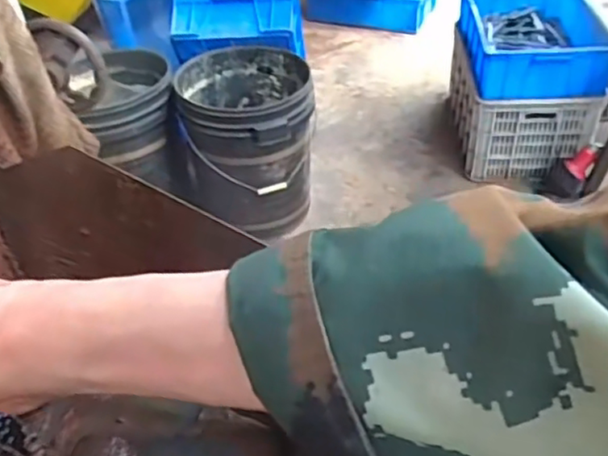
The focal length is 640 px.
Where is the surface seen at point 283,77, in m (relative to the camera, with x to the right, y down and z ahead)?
(-0.061, -0.448, 1.900)

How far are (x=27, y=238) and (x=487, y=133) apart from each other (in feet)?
5.350

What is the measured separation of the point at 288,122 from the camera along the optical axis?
1627mm

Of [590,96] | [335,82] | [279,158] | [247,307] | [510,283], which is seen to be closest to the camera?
[510,283]

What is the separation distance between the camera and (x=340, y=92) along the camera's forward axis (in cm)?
260.6

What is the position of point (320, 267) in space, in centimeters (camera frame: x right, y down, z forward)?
(0.6, 1.4, 22.3)

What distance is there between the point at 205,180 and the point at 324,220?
400 mm

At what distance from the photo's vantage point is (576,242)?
19.7 centimetres

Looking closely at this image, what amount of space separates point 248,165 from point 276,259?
4.829ft

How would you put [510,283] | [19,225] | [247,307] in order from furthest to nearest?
[19,225] → [247,307] → [510,283]

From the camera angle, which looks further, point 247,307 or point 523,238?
point 247,307

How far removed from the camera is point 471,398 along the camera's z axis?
19.8 centimetres

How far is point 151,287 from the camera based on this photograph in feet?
0.780

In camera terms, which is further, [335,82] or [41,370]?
[335,82]

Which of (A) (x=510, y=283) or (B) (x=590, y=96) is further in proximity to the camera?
(B) (x=590, y=96)

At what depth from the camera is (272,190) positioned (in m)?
1.750

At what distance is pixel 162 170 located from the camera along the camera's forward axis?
180.6 cm

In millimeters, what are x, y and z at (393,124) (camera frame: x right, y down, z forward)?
(335, -386, 2375)

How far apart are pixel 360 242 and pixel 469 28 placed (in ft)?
6.799

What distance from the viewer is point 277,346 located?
21.6cm

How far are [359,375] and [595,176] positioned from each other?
1948mm

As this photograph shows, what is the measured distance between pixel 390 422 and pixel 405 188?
188.1 centimetres

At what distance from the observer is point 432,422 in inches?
8.03
